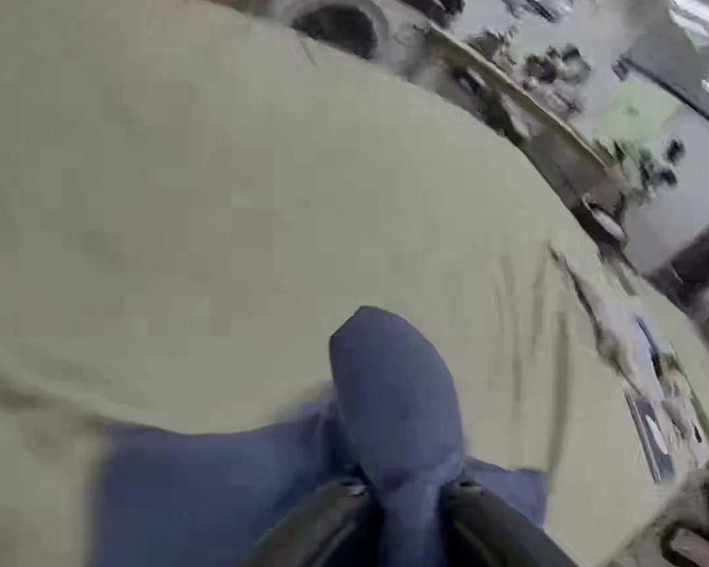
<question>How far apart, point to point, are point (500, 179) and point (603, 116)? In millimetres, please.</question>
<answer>Roughly 5229 millimetres.</answer>
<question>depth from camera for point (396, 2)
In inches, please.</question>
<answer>Close to 47.5 inches.</answer>
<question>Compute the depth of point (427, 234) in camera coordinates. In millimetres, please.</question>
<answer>442 millimetres.</answer>
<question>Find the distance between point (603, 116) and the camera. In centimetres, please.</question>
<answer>Roughly 427.2 centimetres from the viewpoint.</answer>
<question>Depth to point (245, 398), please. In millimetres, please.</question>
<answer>214 millimetres, roughly.</answer>
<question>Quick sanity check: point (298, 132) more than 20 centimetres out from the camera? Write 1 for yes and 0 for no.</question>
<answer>1</answer>
